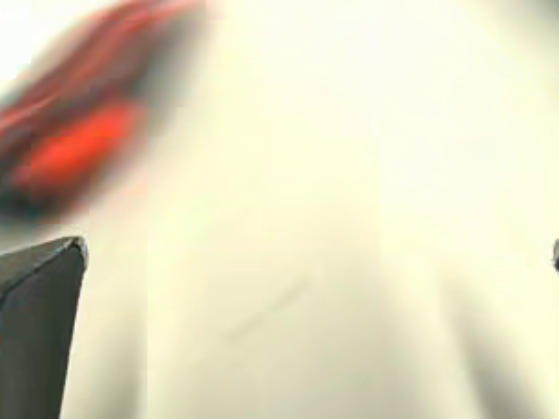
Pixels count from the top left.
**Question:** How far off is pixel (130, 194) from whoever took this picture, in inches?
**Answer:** Depth: 7.3 inches.

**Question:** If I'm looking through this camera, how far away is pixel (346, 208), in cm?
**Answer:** About 18.6 centimeters from the camera.

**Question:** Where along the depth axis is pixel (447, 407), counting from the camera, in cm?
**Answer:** Pixel (447, 407) sits about 13.9 centimeters away.

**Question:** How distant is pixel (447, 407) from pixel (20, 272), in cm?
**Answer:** It's about 9.0 centimeters.

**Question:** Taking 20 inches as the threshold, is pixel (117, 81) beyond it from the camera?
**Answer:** no

